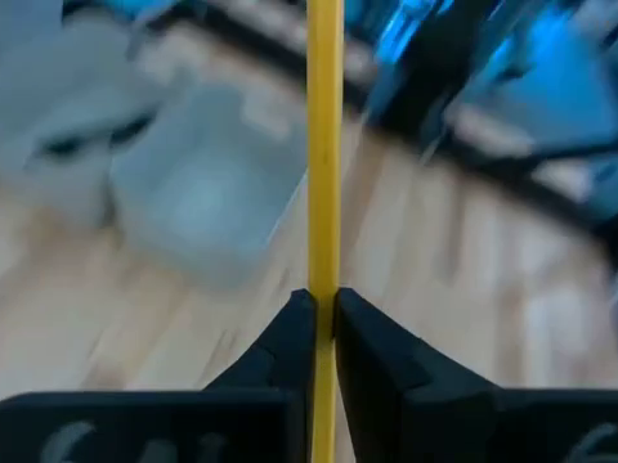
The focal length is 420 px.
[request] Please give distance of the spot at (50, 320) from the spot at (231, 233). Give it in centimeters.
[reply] 17.6
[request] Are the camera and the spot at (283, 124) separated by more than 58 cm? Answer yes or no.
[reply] no
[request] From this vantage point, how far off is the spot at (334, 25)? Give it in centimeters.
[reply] 7.8
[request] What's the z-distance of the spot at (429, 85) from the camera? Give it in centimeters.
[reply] 57.2
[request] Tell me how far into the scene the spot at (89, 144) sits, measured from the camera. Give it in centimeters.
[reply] 40.9
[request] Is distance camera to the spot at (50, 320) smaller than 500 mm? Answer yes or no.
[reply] yes
